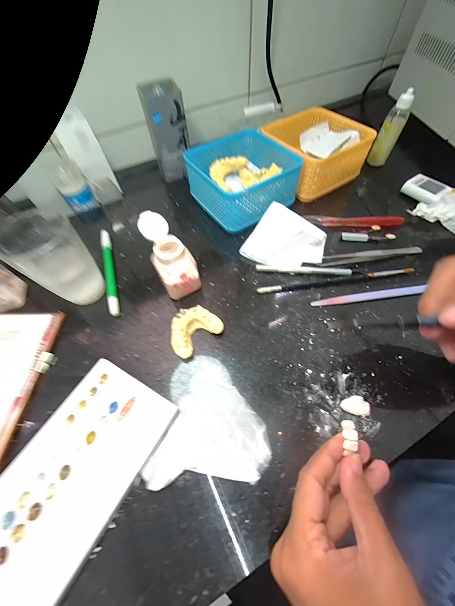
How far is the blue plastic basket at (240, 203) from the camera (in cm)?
34.7
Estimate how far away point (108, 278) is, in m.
0.29
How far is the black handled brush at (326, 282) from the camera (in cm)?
27.7
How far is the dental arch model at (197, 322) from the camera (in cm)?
24.2
